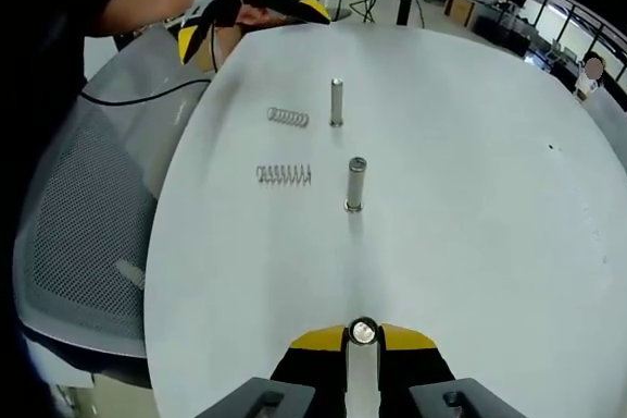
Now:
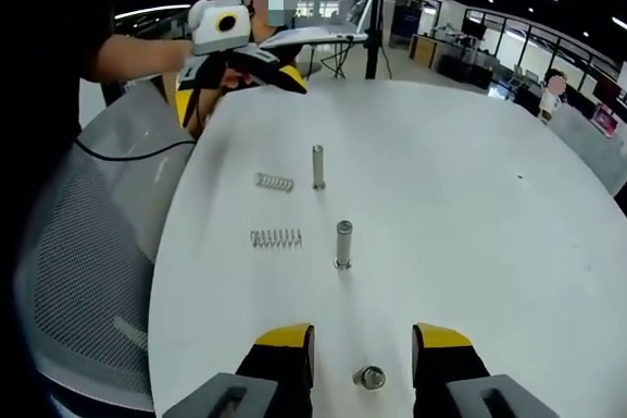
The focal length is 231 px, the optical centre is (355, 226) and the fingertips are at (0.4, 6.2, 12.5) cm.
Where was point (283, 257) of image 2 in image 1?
[289, 194]
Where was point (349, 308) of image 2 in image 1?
[356, 256]
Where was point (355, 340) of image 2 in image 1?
[358, 289]
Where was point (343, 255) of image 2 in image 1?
[355, 196]
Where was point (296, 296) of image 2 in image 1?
[298, 238]
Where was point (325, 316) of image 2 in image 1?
[329, 261]
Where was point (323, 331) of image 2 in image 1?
[324, 279]
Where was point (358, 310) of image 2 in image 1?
[365, 259]
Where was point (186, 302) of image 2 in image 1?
[184, 242]
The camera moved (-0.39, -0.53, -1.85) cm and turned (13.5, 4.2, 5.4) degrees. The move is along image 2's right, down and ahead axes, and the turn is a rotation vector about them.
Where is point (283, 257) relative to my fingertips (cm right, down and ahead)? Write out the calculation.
Match in image 1: (289, 194)
Lens distortion: too large to triangulate
Estimated depth ~ 21.7 cm
Right of the camera ~ -7.1 cm
Down from the camera ~ 3.1 cm
From the fingertips = (right, down, depth) - fingertips = (-7.1, 3.1, 21.7) - (0.4, 6.2, 12.5) = (-7.5, -3.1, 9.2) cm
Between the fingers? no
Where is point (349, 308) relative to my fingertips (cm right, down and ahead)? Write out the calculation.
Match in image 1: (356, 256)
Lens distortion: small
Without the rotation = (356, 256) rotated by (-13.5, -4.2, -5.4) degrees = (344, 315)
Shift in y = 315 - 308 = 7 px, too small to triangulate
Estimated depth ~ 19.2 cm
Right of the camera ~ -0.5 cm
Down from the camera ~ 7.1 cm
From the fingertips = (right, down, depth) - fingertips = (-0.5, 7.1, 19.2) - (0.4, 6.2, 12.5) = (-0.9, 0.9, 6.7) cm
Between the fingers? no
